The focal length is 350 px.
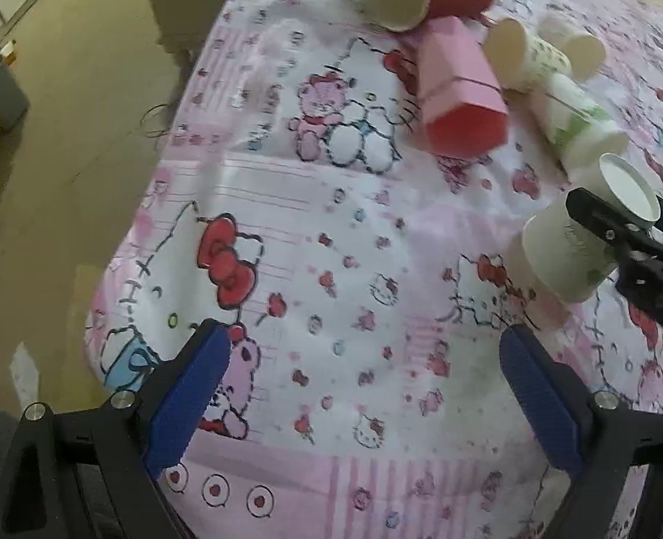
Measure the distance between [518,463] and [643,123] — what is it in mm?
425

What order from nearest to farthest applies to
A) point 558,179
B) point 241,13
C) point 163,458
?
1. point 163,458
2. point 558,179
3. point 241,13

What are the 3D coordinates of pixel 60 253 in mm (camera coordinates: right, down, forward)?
(-744, -15, 758)

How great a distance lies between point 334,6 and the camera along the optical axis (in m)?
0.271

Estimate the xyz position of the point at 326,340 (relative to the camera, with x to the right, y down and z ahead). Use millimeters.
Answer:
(-3, 39, 194)

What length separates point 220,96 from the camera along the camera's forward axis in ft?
0.860

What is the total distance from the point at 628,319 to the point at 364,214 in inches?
9.33

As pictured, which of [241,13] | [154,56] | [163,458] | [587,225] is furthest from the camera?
[154,56]

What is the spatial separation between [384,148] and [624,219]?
0.166m

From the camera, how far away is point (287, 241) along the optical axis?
21.1cm

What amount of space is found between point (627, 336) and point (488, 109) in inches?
8.42

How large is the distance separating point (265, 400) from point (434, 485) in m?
0.102

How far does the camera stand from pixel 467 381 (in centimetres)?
19.5

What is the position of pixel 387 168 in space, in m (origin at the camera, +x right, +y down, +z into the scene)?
(0.038, -0.070, 0.235)

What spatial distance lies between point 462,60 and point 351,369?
0.731 feet

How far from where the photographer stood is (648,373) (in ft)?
0.658

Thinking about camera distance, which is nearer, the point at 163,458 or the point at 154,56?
the point at 163,458

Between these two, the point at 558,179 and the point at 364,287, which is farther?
the point at 558,179

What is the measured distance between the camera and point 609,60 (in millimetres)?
312

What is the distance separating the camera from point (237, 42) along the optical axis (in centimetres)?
27.2

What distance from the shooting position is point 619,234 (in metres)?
0.132

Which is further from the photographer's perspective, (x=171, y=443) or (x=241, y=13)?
(x=241, y=13)

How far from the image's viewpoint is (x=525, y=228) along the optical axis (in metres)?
0.218
